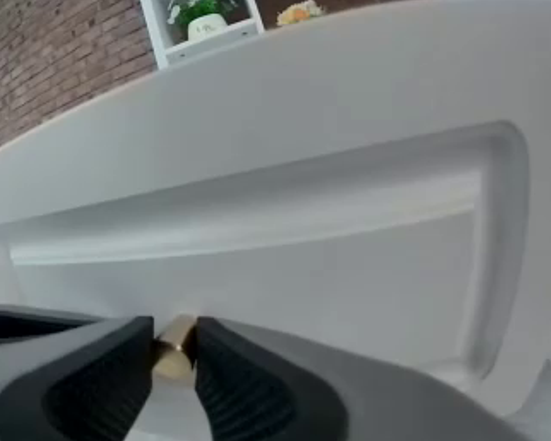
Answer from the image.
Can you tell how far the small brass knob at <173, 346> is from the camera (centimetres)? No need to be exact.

approx. 9 centimetres

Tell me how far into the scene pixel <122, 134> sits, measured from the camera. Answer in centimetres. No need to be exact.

approx. 9 centimetres

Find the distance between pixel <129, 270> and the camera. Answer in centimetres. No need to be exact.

approx. 11 centimetres

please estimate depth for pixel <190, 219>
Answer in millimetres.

approx. 103 millimetres

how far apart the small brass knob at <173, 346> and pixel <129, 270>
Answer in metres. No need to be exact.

approx. 0.04 metres

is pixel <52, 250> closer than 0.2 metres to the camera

yes

